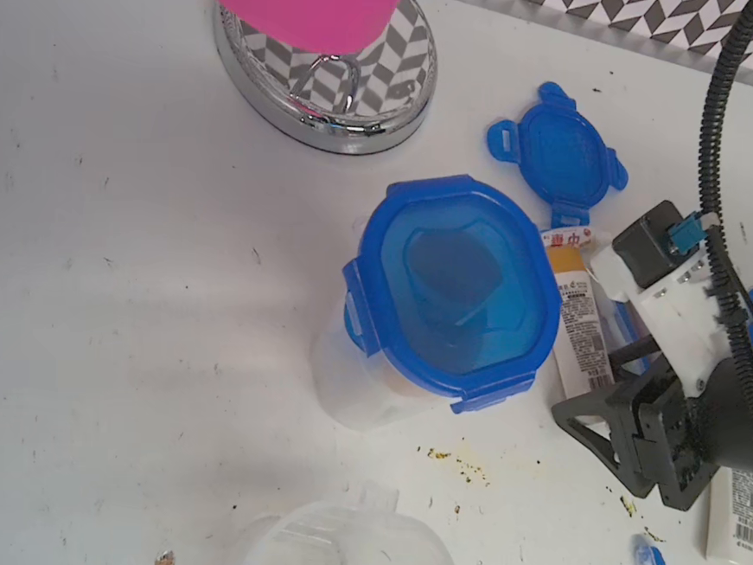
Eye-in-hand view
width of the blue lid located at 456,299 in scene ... 8.5 centimeters
